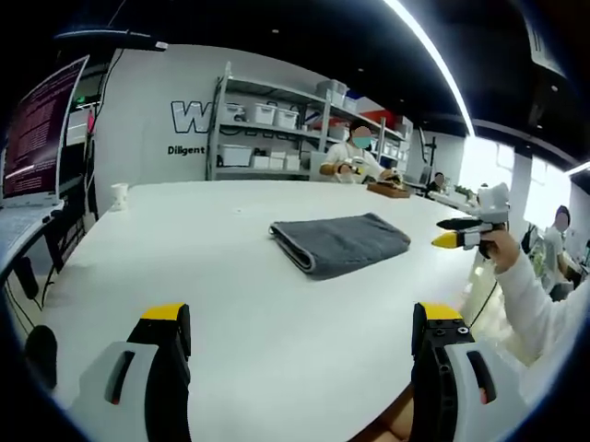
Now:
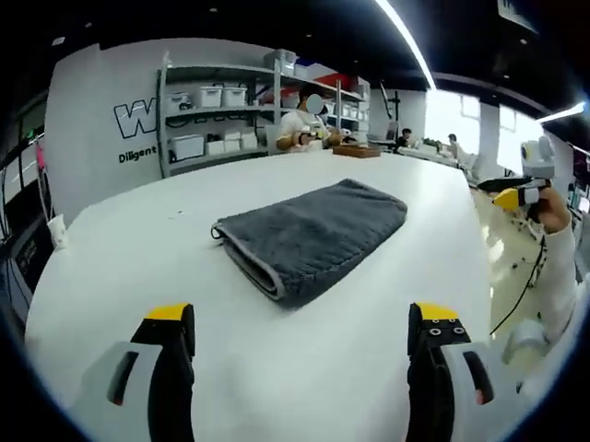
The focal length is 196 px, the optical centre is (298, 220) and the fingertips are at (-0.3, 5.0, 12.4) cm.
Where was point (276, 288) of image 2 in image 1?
[310, 265]
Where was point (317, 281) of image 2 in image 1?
[336, 266]
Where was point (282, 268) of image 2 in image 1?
[316, 254]
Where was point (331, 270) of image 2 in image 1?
[345, 263]
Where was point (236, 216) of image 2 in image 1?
[288, 223]
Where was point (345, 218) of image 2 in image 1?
[362, 238]
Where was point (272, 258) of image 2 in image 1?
[310, 249]
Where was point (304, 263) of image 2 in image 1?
[330, 256]
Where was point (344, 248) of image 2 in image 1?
[357, 255]
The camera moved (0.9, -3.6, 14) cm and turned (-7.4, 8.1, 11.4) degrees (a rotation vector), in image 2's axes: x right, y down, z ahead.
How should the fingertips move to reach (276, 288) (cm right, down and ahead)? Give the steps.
Match in image 1: (310, 265)
Lens distortion: small
Without the rotation = (310, 265) rotated by (7.4, -8.1, -11.4) degrees = (288, 239)
Disparity in y = 239 − 288 = -49 px
Pixels from centre = 239 − 220 = 19 px
Depth = (focal length × move down − pixels from centre × move ahead) ÷ disparity = (196 × (-3.6) − 19 × 14) ÷ (-49) = (-705.6 − 266) ÷ (-49) = -971.6 ÷ (-49) = 19.8 cm
Right of the camera ≈ -2.4 cm
Down from the camera ≈ 7.2 cm
From the fingertips = (right, down, depth) − fingertips = (-2.4, 7.2, 19.8) − (-0.3, 5.0, 12.4) = (-2.1, 2.2, 7.4) cm
Between the fingers? no
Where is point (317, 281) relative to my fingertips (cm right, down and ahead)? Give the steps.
Match in image 1: (336, 266)
Lens distortion: small
Without the rotation = (336, 266) rotated by (7.4, -8.1, -11.4) degrees = (313, 234)
Disparity in y = 234 − 281 = -47 px
Pixels from centre = 234 − 220 = 14 px
Depth = (focal length × move down − pixels from centre × move ahead) ÷ disparity = (196 × (-3.6) − 14 × 14) ÷ (-47) = (-705.6 − 196) ÷ (-47) = -901.6 ÷ (-47) = 19.2 cm
Right of the camera ≈ 2.0 cm
Down from the camera ≈ 6.2 cm
From the fingertips = (right, down, depth) − fingertips = (2.0, 6.2, 19.2) − (-0.3, 5.0, 12.4) = (2.3, 1.2, 6.8) cm
Between the fingers? no
